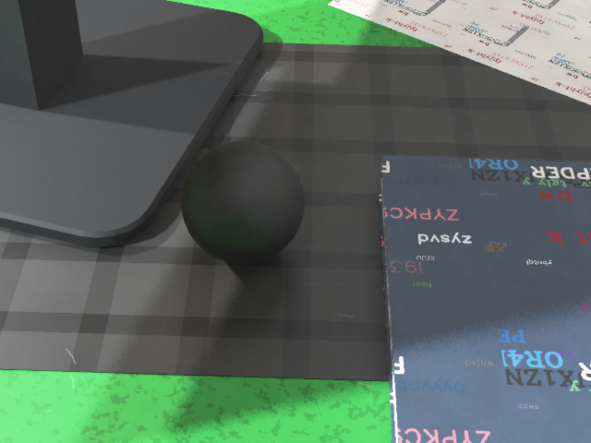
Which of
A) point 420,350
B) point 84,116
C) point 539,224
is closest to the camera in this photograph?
point 420,350

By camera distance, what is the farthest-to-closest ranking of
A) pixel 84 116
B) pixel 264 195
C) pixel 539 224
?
1. pixel 84 116
2. pixel 539 224
3. pixel 264 195

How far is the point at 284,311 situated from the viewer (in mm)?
440

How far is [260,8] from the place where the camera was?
0.643 m

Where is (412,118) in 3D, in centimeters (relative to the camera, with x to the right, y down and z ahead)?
(6.6, -5.8, 55.3)

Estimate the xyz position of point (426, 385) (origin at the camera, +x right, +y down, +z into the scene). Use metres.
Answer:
(0.051, 0.064, 0.385)

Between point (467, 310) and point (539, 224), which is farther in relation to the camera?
point (539, 224)

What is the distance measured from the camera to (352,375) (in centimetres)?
41.3

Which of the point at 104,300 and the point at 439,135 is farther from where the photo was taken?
the point at 439,135

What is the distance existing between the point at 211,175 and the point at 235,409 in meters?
0.102

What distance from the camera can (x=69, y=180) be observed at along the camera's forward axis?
1.607 feet

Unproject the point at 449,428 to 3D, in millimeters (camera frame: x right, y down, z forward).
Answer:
(58, 78, 370)

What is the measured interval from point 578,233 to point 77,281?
23.3 centimetres

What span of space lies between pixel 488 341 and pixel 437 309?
0.085 ft

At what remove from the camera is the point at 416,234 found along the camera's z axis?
45.1cm

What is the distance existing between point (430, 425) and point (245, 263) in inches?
4.77

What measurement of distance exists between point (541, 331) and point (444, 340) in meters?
0.041

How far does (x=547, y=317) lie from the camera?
41.4 cm

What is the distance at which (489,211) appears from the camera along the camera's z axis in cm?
46.4

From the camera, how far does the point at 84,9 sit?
61.6cm

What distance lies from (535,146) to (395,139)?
0.076m

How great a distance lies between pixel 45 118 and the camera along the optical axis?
52.9cm
